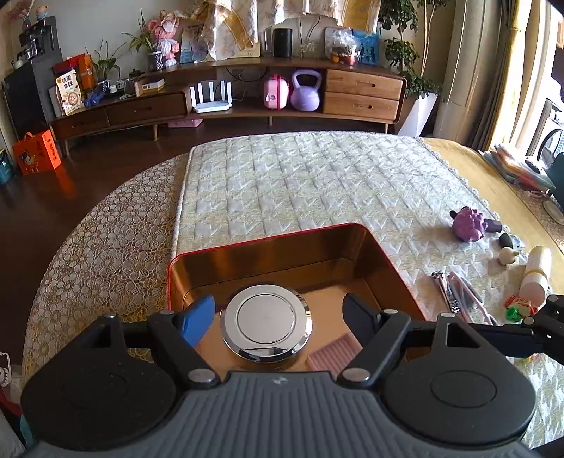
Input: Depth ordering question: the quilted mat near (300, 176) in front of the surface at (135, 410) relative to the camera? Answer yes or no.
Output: no
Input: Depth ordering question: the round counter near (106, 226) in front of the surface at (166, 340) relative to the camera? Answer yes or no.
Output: no
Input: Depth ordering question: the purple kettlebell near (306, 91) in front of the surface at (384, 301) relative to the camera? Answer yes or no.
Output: no
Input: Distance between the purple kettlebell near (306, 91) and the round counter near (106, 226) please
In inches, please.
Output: Just about 56.0in.
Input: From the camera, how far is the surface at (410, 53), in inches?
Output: Roughly 49.8in.
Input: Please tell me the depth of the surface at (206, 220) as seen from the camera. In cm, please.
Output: It's about 33.1cm away.
